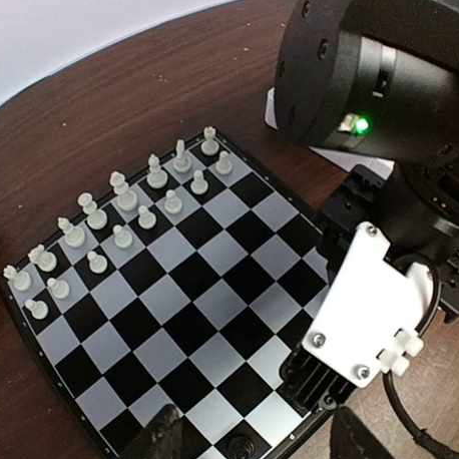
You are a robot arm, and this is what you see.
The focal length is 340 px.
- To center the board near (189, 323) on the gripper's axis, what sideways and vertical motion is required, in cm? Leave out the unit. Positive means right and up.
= [-5.3, -7.4]
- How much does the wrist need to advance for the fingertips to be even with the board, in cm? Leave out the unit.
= 14.8
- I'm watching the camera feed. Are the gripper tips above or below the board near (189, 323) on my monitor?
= below
